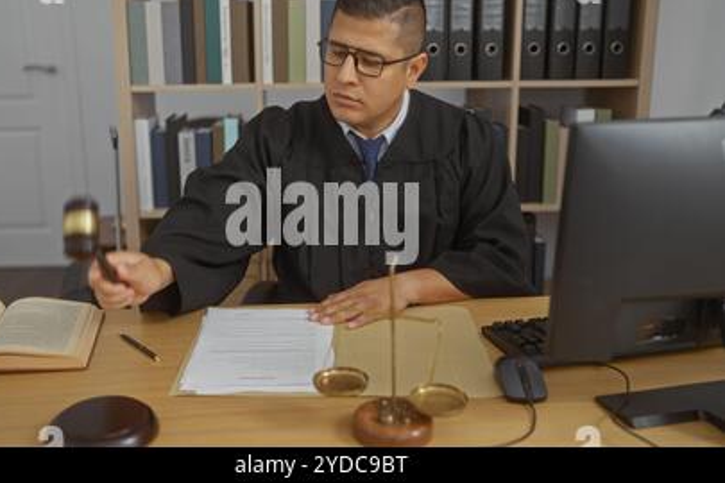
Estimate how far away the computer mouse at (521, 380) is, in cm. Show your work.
Edges: (494, 378), (545, 378)
Physical size across the view: about 7.0 cm
Size in pixels = 545 - 494 = 51 px
Focal length: about 790 px
Depth = focal length * physical size / size in pixels = 790 * 7.0 / 51 = 108.4 cm
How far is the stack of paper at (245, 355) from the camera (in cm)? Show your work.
Edges: (189, 355), (334, 355)
Physical size across the view: about 22.9 cm
Size in pixels = 334 - 189 = 145 px
Depth = focal length * physical size / size in pixels = 790 * 22.9 / 145 = 124.8 cm
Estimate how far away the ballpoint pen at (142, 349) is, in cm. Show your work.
Edges: (120, 333), (159, 360)
Physical size across the view: about 7.7 cm
Size in pixels = sqrt((159 - 120)^2 + (360 - 333)^2) = 47 px
Depth = focal length * physical size / size in pixels = 790 * 7.7 / 47 = 129.4 cm
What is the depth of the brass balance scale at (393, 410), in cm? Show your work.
Edges: (388, 252), (387, 447)
Physical size across the view: about 24.2 cm
Size in pixels = sqrt((388 - 387)^2 + (447 - 252)^2) = 195 px
Depth = focal length * physical size / size in pixels = 790 * 24.2 / 195 = 98.0 cm
